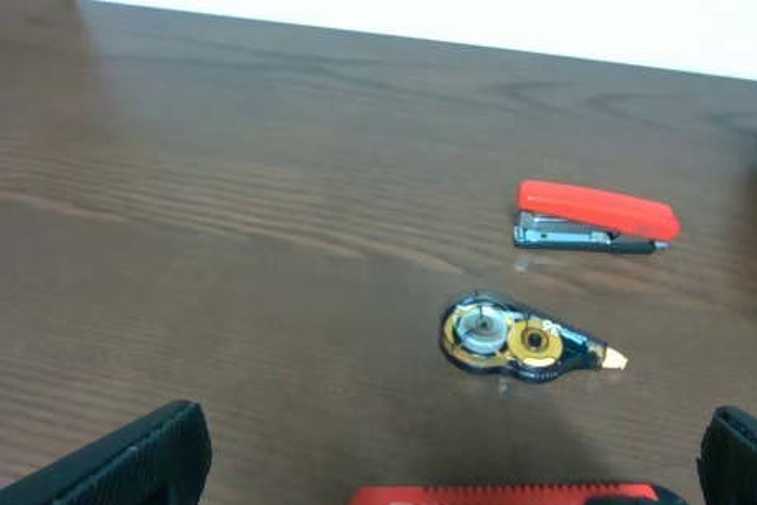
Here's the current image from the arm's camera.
The side of the gripper that the red stapler at (574, 218) is on is the right.
The axial distance from the jaws to the red stapler at (574, 218) is 23.7 cm.
